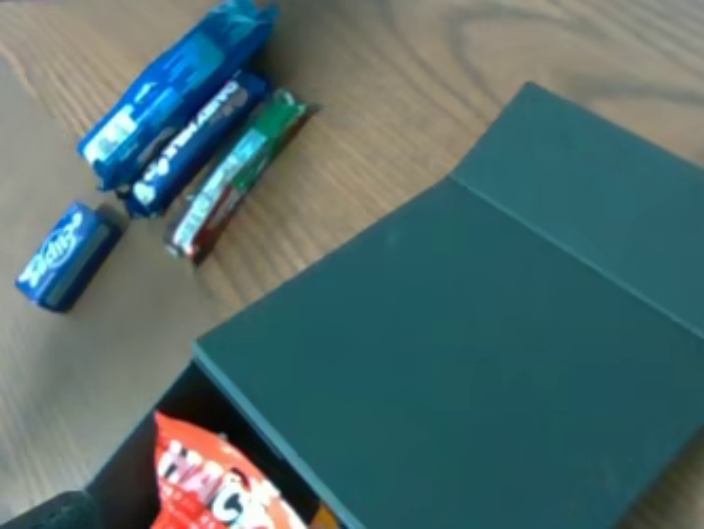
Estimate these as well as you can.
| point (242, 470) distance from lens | 0.340 m |
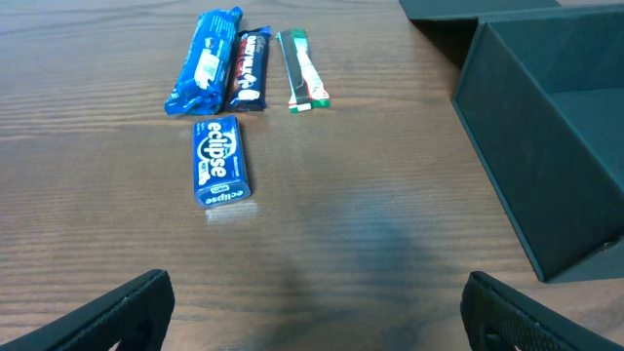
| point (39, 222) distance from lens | 0.247 m |
